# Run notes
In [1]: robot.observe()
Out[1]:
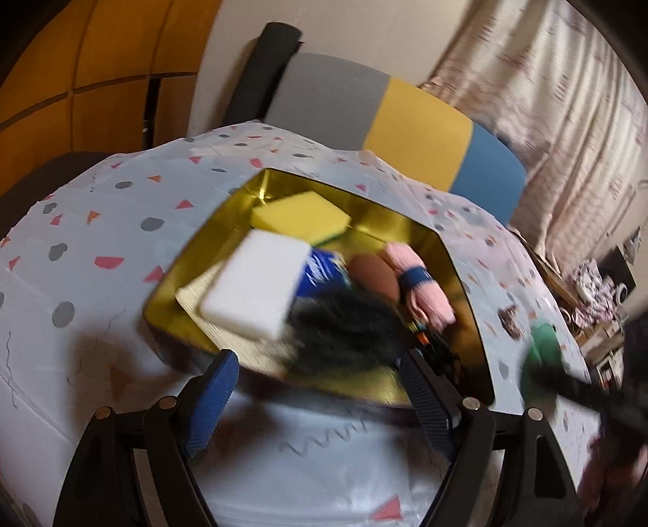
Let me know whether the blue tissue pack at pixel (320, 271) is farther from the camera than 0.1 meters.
yes

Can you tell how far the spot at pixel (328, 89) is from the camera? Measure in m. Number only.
0.703

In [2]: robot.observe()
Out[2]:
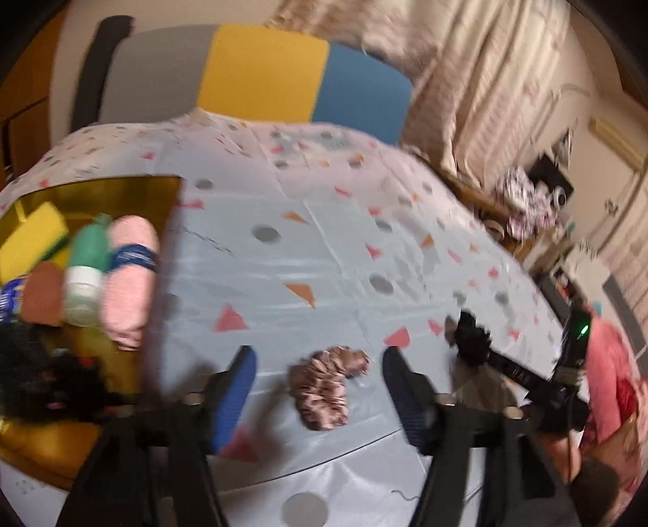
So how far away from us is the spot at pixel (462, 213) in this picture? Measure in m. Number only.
0.529

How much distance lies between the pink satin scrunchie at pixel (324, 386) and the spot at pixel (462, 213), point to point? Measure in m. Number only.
0.566

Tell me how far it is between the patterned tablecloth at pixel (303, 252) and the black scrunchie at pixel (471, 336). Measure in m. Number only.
0.217

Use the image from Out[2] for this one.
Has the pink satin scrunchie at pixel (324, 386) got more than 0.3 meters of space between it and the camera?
no

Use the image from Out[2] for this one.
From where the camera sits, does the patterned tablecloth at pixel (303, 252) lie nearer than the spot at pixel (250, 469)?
no

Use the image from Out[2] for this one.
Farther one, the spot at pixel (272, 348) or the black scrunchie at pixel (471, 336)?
black scrunchie at pixel (471, 336)

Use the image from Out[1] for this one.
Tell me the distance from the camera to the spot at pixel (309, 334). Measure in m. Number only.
0.185

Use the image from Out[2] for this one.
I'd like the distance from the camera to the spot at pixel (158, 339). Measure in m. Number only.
0.143

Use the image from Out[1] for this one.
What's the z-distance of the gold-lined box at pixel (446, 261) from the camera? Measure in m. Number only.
0.305

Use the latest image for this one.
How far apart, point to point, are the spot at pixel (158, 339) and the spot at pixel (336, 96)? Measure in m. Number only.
0.879

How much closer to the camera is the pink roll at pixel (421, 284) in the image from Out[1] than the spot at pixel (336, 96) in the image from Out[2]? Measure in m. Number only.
0.418

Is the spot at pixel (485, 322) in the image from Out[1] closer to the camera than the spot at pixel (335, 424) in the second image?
no

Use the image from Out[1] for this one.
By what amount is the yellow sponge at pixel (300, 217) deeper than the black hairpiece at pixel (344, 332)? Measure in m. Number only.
0.094

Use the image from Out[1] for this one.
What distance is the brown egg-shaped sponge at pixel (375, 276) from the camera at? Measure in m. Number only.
0.225

